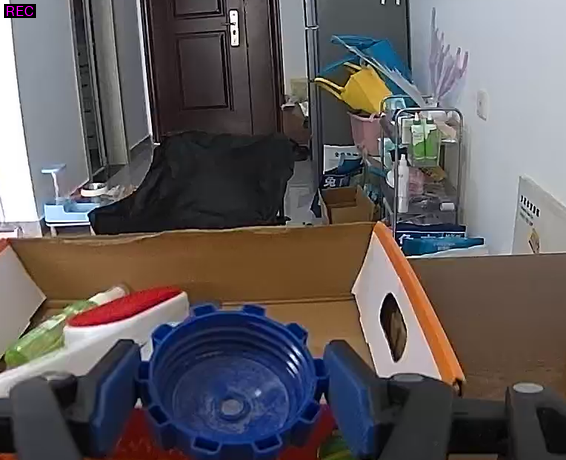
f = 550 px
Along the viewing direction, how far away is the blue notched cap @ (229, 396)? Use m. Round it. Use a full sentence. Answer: The scene depth at the blue notched cap @ (229, 396) is 0.14 m.
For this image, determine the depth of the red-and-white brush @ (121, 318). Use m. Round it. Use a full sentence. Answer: As far as I can tell, the red-and-white brush @ (121, 318) is 0.34 m from the camera.
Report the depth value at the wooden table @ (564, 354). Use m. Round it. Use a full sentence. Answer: From the viewpoint of this photo, the wooden table @ (564, 354) is 0.38 m away.
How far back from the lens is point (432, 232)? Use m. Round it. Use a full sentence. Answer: The camera is separated from point (432, 232) by 1.89 m.
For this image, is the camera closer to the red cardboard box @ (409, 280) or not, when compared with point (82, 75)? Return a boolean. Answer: True
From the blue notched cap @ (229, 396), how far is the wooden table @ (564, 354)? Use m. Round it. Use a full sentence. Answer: The estimated distance from the wooden table @ (564, 354) to the blue notched cap @ (229, 396) is 0.33 m.
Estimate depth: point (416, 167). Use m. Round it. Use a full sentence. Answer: The distance from the camera to point (416, 167) is 1.90 m.
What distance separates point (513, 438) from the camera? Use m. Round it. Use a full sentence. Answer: Along the camera's viewing axis, point (513, 438) is 0.08 m out.
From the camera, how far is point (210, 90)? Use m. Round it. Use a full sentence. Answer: From where the picture was taken, point (210, 90) is about 4.60 m away.
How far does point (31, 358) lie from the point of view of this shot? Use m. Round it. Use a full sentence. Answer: Seen from the camera, point (31, 358) lies at a depth of 0.35 m.
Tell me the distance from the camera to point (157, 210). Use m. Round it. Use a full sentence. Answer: The distance from the camera to point (157, 210) comes out to 1.71 m.
